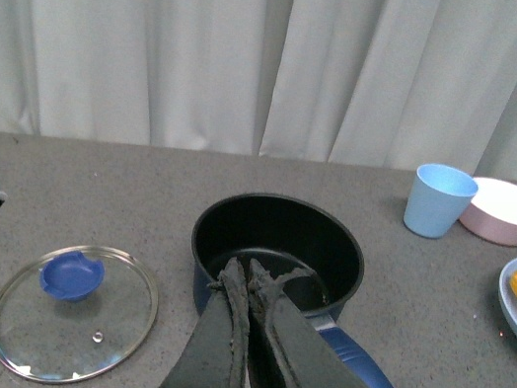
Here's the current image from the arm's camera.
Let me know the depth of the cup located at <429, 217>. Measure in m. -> The camera is 0.534 meters from the cup located at <429, 217>.
